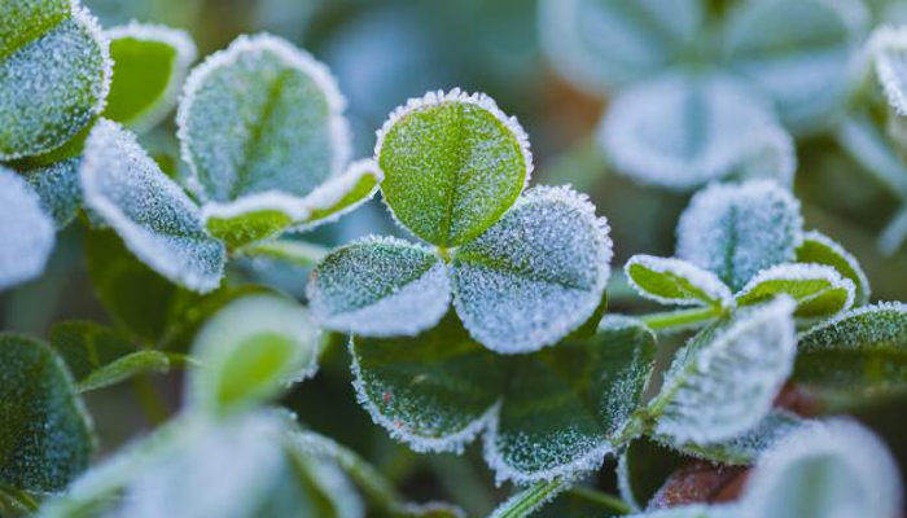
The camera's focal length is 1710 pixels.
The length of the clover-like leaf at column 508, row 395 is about 2 cm.
